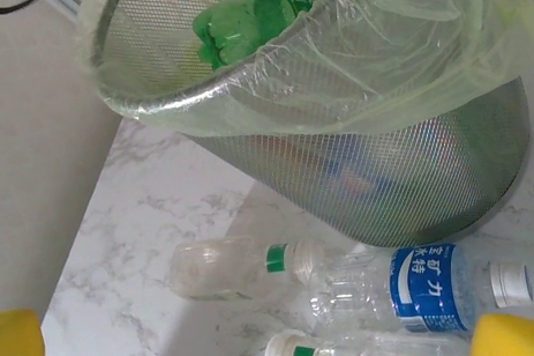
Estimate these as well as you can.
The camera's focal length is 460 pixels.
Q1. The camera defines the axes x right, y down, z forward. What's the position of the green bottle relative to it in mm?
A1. [-17, -105, 357]

